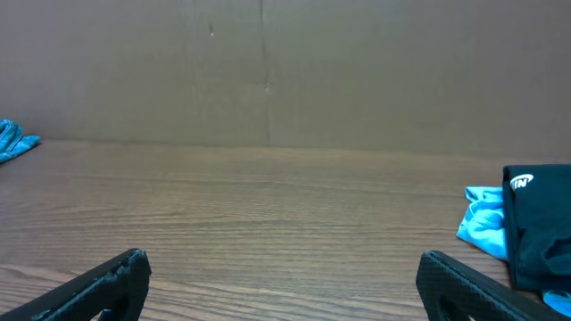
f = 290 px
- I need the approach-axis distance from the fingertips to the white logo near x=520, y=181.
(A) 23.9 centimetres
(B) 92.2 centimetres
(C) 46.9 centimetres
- (A) 23.9 centimetres
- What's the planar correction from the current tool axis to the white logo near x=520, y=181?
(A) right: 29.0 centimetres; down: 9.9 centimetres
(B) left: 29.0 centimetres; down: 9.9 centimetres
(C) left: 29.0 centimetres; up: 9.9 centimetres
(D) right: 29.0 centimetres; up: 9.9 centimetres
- (A) right: 29.0 centimetres; down: 9.9 centimetres
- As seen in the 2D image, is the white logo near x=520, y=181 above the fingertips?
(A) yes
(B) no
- (A) yes
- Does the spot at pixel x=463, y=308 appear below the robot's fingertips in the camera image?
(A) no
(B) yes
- (B) yes
